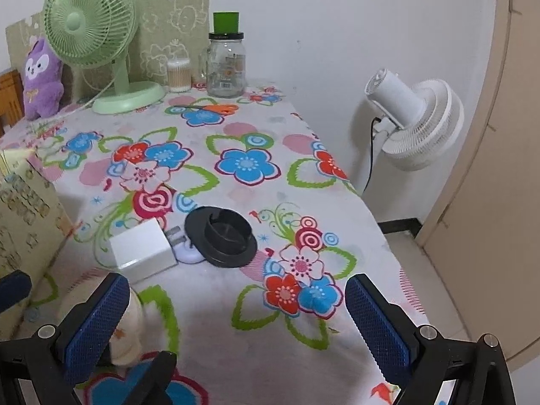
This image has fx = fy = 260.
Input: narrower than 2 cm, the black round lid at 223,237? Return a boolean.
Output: False
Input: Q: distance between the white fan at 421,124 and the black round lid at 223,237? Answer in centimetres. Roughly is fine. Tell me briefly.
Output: Roughly 60 cm in a straight line.
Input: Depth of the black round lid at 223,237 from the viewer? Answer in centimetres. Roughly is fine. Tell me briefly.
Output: About 20 cm from the camera.
